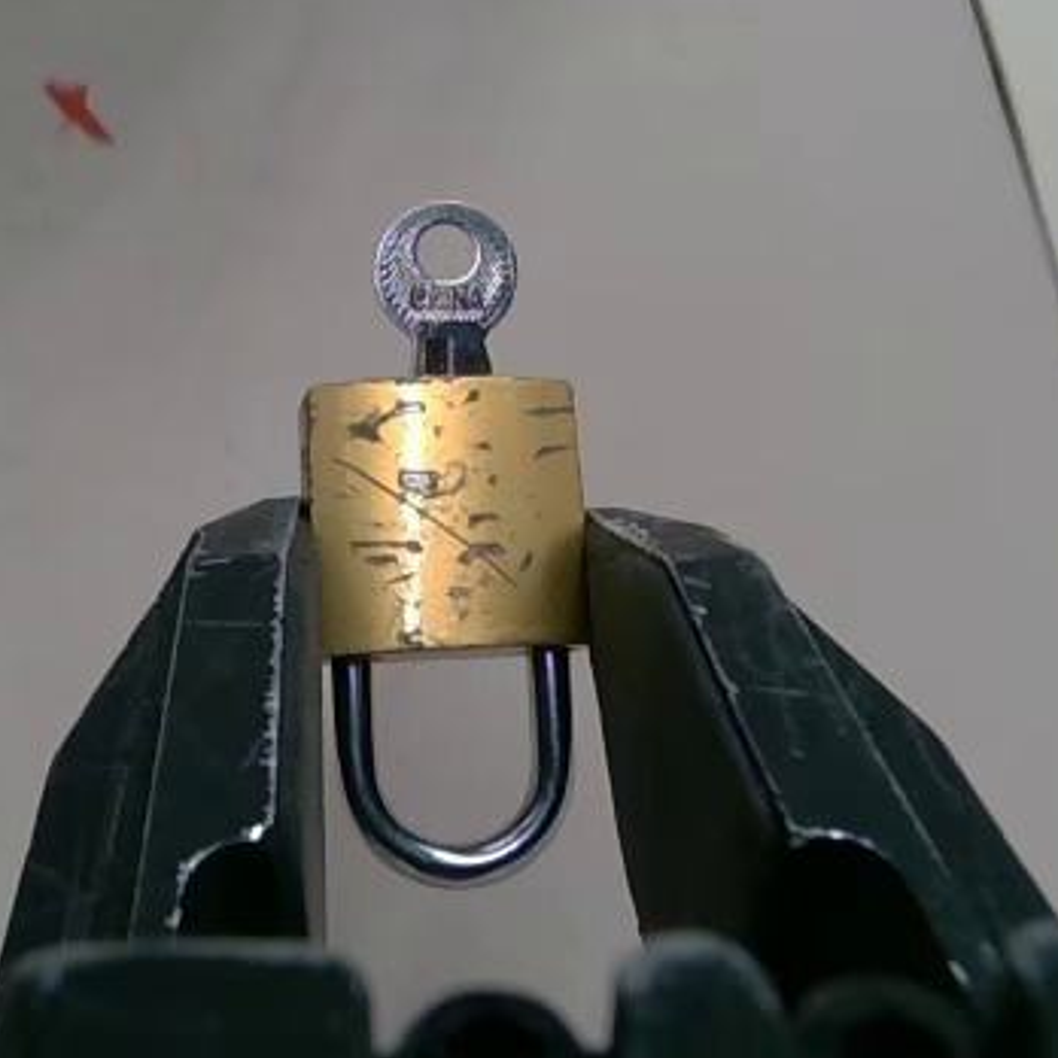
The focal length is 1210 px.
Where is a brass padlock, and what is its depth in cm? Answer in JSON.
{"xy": [442, 472], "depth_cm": 10.1}
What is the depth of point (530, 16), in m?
0.249
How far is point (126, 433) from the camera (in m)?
0.191
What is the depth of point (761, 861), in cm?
6.4
